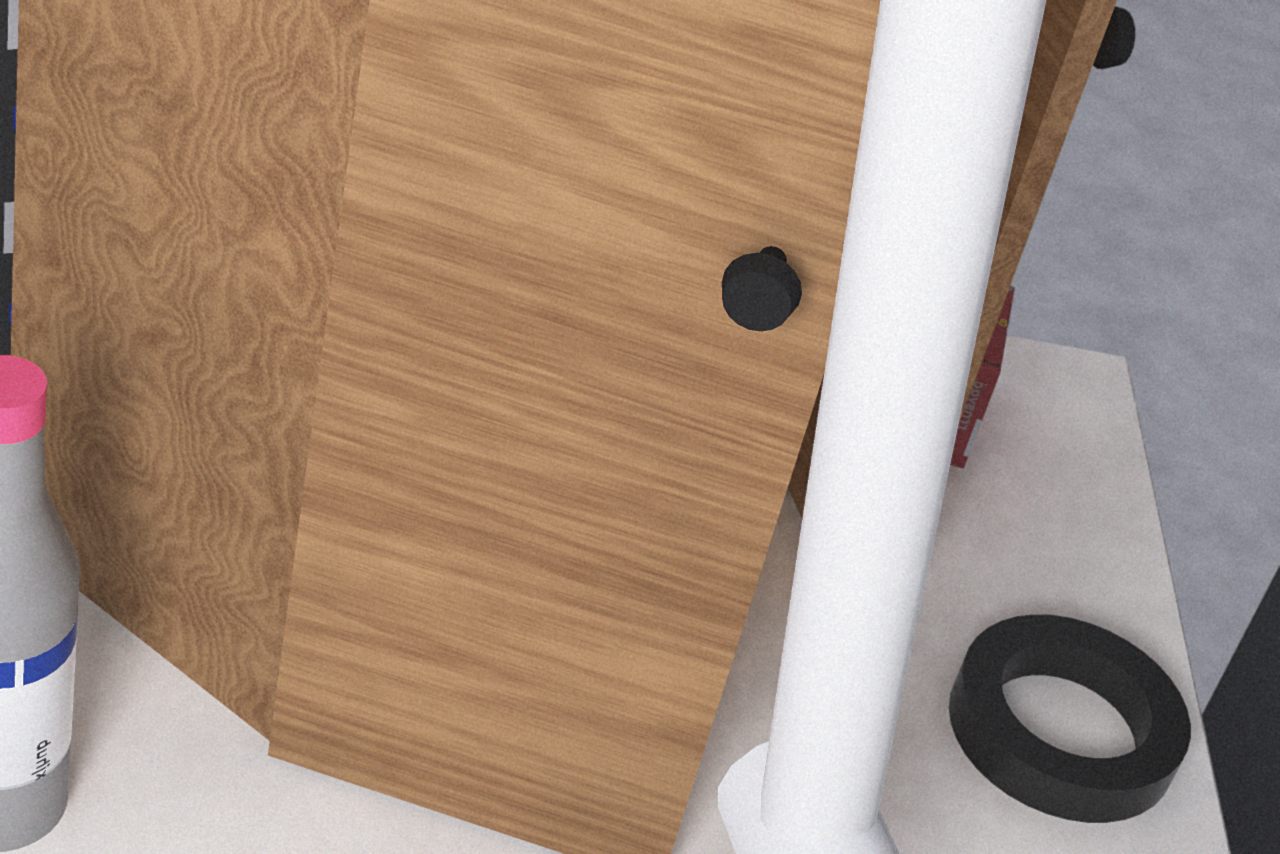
> Depth estimate for point (905, 35), please. Reply in plain English.
Depth: 545 millimeters.
> Range to point (365, 117)? Reply in plain English.
I'd say 787 millimeters.
> What's the depth to point (189, 0)? Reply in plain English.
Its depth is about 829 millimeters.
> distance from camera to point (769, 562)? Reply in plain English.
About 1168 millimeters from the camera.
